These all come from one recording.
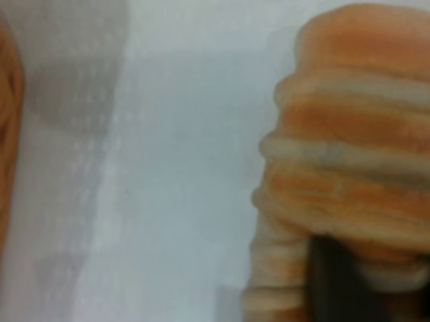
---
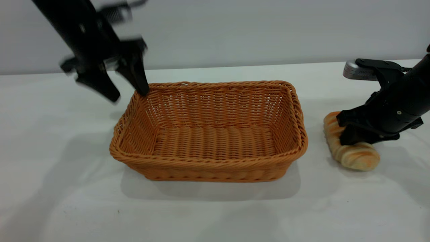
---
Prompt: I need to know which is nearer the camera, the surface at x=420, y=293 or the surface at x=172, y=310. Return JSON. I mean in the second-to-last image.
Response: {"answer": "surface at x=420, y=293"}

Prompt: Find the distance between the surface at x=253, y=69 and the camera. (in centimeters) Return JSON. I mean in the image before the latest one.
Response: {"answer_cm": 13.7}

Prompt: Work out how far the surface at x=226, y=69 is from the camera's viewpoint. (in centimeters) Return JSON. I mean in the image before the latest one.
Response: {"answer_cm": 13.9}

